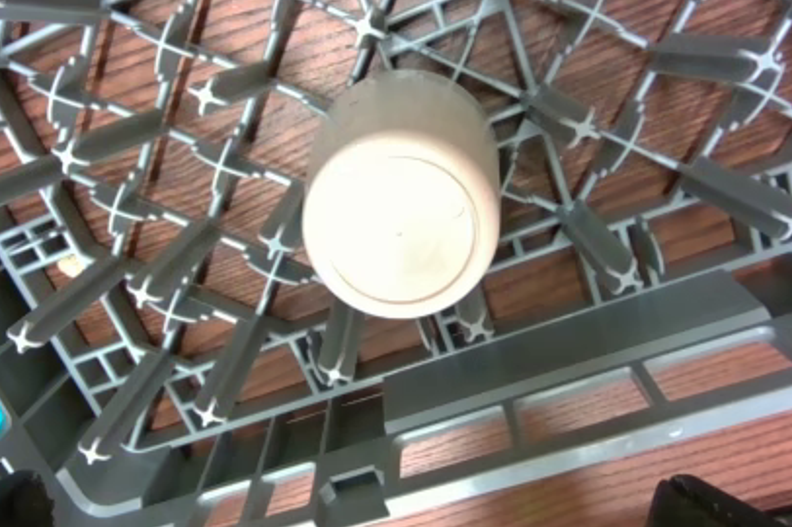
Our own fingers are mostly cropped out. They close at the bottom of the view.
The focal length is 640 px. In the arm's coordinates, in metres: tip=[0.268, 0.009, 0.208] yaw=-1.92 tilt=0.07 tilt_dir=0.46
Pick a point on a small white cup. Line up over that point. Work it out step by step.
Small white cup: at (402, 192)
Where the gripper would land: (371, 272)
Offset right in the image ≈ 0.009 m
Offset up in the image ≈ 0.023 m
Image right, in the arm's axes = (cos(yaw), sin(yaw)) = (cos(-1.92), sin(-1.92)) = (-0.342, -0.940)
Image up, in the arm's axes = (-sin(yaw), cos(yaw)) = (0.940, -0.342)
Move = offset right * image right + offset up * image up = 0.009 * (-0.342, -0.940) + 0.023 * (0.940, -0.342) = (0.019, -0.016) m
New position = tip + move = (0.268, 0.009) + (0.019, -0.016) = (0.287, -0.007) m
Length of the move = sqrt(0.019^2 + (-0.016)^2) = 0.025 m
Lined up already (within 0.02 m)? 0.025 >= 0.02, so no
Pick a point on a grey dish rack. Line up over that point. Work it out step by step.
Grey dish rack: at (281, 461)
Where the gripper would land: (371, 272)
Offset right in the image ≈ -0.042 m
Offset up in the image ≈ -0.124 m
Image right, in the arm's axes = (cos(yaw), sin(yaw)) = (cos(-1.92), sin(-1.92)) = (-0.342, -0.940)
Image up, in the arm's axes = (-sin(yaw), cos(yaw)) = (0.940, -0.342)
Move = offset right * image right + offset up * image up = -0.042 * (-0.342, -0.940) + (-0.124) * (0.940, -0.342) = (-0.102, 0.082) m
New position = tip + move = (0.268, 0.009) + (-0.102, 0.082) = (0.166, 0.091) m
Length of the move = sqrt((-0.102)^2 + 0.082^2) = 0.131 m
Lined up already (within 0.02 m)? 0.131 >= 0.02, so no
